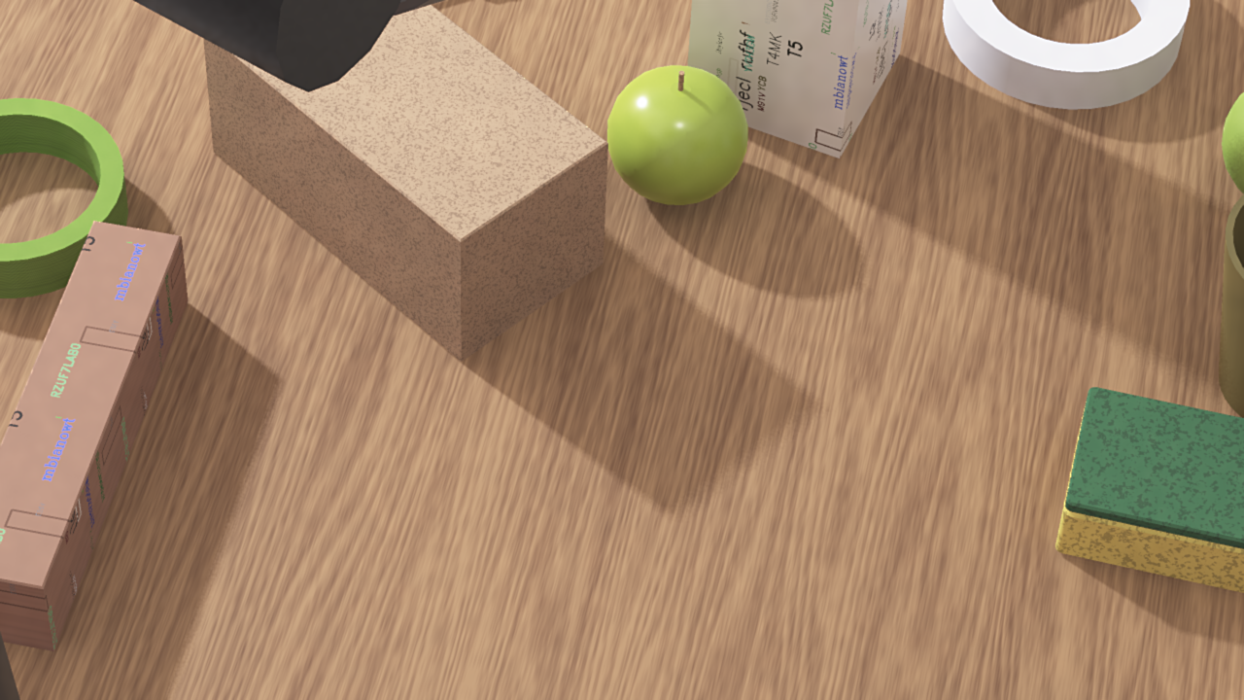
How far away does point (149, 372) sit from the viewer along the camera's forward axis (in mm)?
1353

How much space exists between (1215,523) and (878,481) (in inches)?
5.51

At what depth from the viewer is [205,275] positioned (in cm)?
140.9

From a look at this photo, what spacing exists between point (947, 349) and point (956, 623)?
5.62 inches

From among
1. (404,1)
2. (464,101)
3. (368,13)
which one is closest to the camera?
(368,13)

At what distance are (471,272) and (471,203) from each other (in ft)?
0.10

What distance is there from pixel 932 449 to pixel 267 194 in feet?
1.03

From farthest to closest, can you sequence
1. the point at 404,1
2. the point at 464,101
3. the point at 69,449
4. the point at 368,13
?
1. the point at 464,101
2. the point at 69,449
3. the point at 404,1
4. the point at 368,13

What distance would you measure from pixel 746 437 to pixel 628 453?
50 millimetres

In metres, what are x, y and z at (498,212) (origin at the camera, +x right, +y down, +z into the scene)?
(-0.050, -0.056, 1.334)

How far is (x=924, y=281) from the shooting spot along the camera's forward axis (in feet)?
4.66

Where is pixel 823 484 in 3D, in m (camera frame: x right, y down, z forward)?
(0.083, 0.055, 1.347)

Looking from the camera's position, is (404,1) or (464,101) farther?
(464,101)

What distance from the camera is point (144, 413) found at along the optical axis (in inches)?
53.41

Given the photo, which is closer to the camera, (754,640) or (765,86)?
(754,640)

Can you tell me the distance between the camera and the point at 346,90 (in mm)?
1375

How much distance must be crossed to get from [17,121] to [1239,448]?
54.4cm

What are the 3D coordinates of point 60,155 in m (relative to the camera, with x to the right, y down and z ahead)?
(-0.248, -0.086, 1.448)

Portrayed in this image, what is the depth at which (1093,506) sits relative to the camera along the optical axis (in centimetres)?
130.1

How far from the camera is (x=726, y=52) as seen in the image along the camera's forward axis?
4.751 feet

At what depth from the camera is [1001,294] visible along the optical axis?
1.42 m

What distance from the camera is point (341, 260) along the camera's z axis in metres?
1.42
